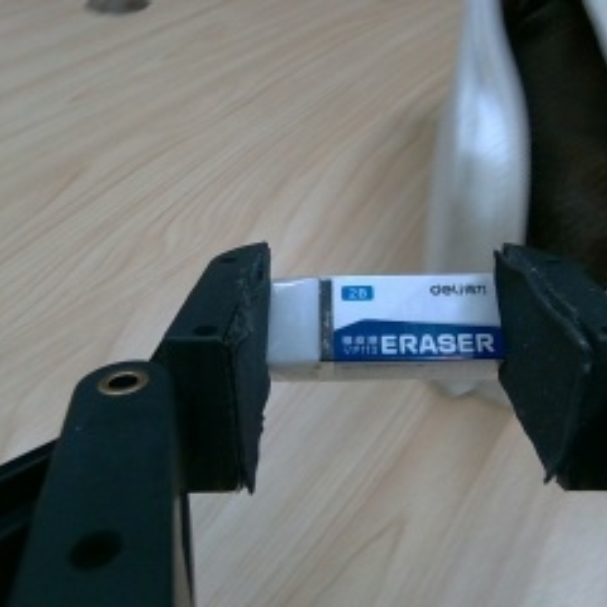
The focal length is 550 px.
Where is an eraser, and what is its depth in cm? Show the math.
Pixel: (362, 327)
Endpoints: (385, 276), (385, 378)
Size in the image = 378 - 276 = 102 px
Physical size ~ 1.9 cm
Distance = focal length * physical size / size in the image = 550 * 1.9 / 102 = 10.2 cm
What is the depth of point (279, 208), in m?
0.274
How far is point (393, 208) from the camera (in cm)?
27.9
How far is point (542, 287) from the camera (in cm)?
9.1
